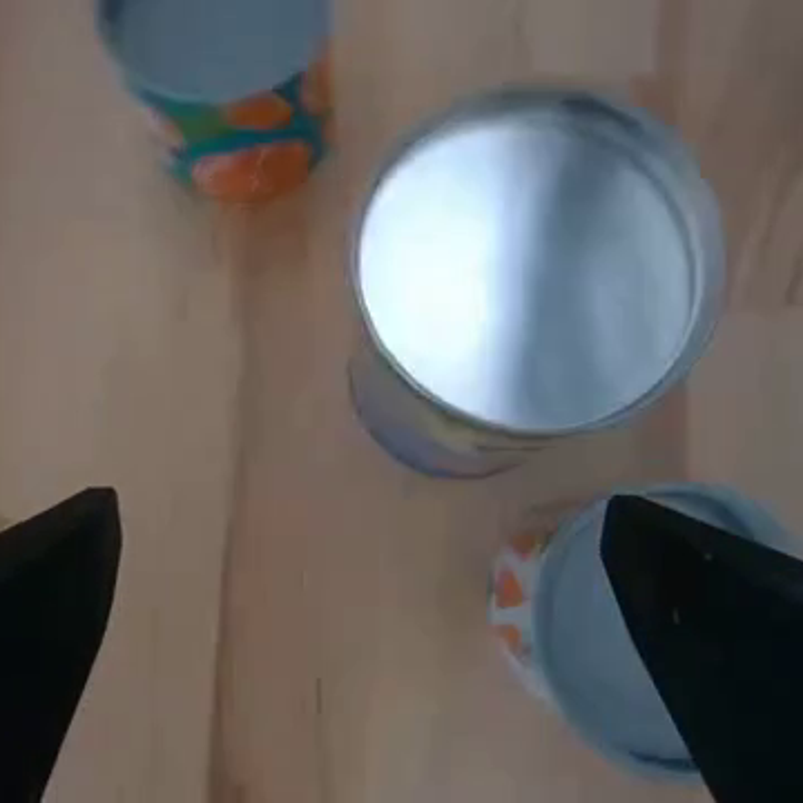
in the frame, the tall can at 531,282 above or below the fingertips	above
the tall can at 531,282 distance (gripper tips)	5 centimeters
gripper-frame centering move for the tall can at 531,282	right: 3 centimeters, up: 3 centimeters
